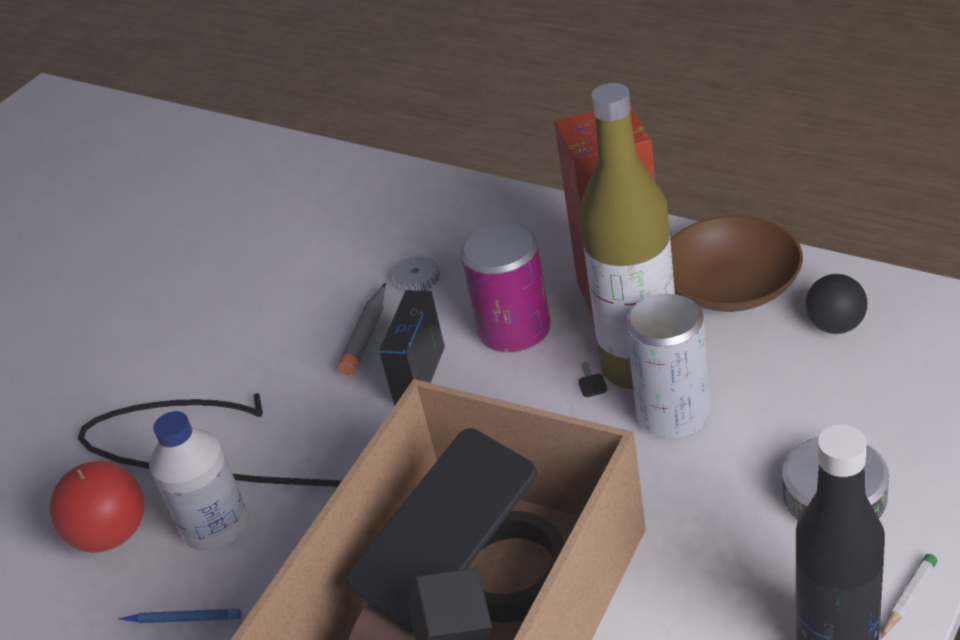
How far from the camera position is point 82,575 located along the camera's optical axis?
3.933ft

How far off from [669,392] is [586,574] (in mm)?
210

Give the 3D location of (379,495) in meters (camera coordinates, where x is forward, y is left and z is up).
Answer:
(1.115, 0.083, -0.145)

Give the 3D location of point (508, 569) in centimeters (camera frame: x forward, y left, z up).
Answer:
(112.5, -2.4, -20.8)

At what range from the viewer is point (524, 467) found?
1044 mm

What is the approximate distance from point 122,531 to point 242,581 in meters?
0.118

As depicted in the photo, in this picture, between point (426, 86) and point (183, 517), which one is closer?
point (183, 517)

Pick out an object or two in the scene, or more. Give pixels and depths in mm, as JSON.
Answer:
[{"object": "bottle", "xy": [196, 483], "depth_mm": 1143}, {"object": "pen", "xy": [184, 616], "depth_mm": 1136}]

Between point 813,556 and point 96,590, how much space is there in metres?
0.627

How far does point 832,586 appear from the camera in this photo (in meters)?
0.925

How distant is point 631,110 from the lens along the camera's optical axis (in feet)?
4.108

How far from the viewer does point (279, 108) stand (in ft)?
10.957

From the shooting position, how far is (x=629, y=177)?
1.127 m

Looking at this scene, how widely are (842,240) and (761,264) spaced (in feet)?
4.399

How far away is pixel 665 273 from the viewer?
118.9 centimetres

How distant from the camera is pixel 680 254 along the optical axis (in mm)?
1368

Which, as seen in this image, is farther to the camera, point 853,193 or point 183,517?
point 853,193

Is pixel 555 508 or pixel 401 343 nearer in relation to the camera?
pixel 555 508
